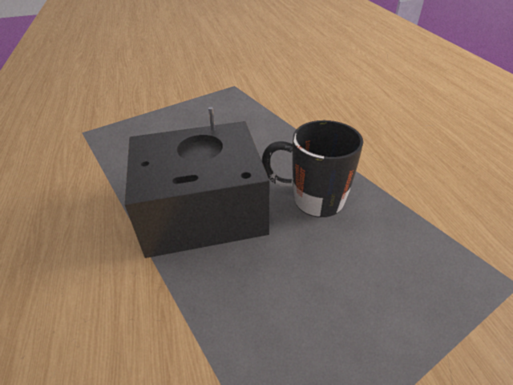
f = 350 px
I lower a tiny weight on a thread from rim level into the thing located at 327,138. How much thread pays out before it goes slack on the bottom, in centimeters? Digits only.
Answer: 8.6
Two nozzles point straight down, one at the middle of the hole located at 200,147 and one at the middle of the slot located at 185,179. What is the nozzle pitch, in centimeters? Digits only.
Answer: 5.3
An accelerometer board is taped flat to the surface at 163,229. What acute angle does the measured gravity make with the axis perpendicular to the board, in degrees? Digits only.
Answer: 90
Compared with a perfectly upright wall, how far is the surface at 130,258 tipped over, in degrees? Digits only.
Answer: 90
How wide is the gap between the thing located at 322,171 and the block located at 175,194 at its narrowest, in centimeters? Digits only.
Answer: 0.8
